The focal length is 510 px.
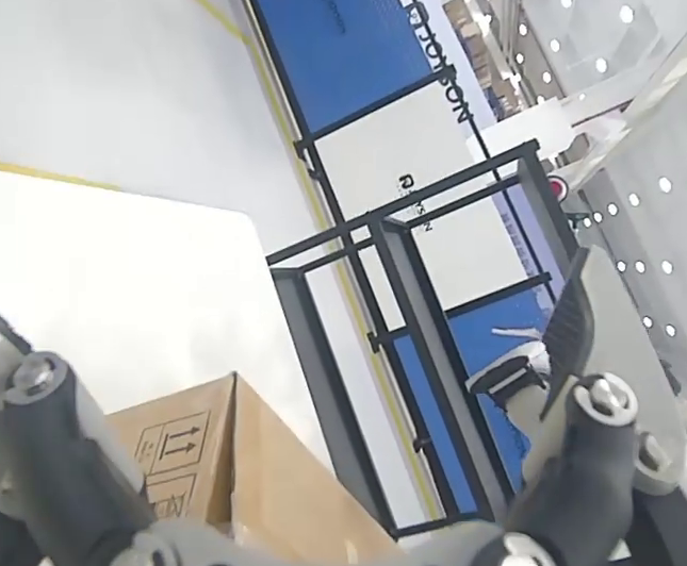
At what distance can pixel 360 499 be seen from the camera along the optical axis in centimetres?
131.7

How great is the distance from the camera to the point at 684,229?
4.804 m

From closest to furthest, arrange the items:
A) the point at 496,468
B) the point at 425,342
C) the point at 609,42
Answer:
the point at 425,342, the point at 496,468, the point at 609,42

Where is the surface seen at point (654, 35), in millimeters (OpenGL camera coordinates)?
(2552, 2012, -3965)

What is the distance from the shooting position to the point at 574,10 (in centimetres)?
451.6

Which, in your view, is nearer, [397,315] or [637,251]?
[397,315]

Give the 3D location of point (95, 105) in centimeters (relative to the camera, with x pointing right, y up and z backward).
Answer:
(-77.9, 55.3, -152.0)

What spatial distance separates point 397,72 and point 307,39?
668mm

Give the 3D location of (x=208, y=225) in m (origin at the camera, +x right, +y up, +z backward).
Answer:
(-0.181, 0.078, -0.676)

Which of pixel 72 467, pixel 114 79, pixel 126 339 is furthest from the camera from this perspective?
pixel 114 79

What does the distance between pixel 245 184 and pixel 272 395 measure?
5.921 ft

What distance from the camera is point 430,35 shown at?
302.8 cm

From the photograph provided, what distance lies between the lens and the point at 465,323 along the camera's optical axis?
3.111 meters

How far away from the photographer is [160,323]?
1.695ft

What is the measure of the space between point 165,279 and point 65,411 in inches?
19.66

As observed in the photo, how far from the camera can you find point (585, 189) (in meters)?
5.201

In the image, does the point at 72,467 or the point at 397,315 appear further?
the point at 397,315

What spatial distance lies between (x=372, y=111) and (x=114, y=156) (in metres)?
1.964

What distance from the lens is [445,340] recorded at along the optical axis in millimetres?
1213

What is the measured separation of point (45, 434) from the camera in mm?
69

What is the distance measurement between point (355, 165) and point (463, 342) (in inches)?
50.06

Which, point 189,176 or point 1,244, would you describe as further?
point 189,176
